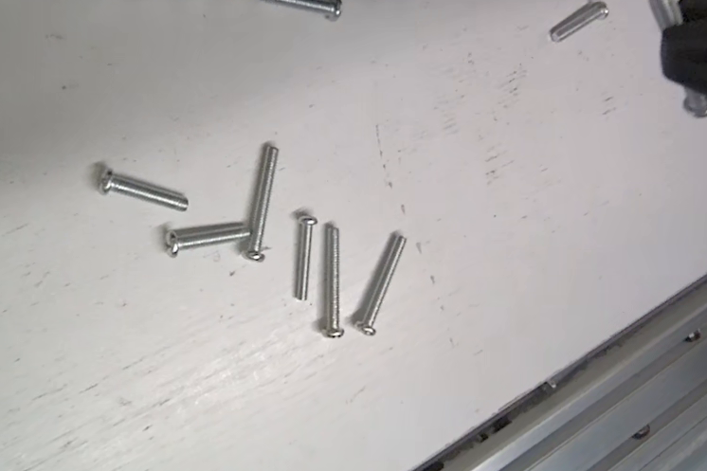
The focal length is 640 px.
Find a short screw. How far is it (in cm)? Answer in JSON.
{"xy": [303, 236], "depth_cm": 26.3}
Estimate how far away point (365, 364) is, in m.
0.279
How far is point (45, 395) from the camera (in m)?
0.227
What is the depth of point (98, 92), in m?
0.230
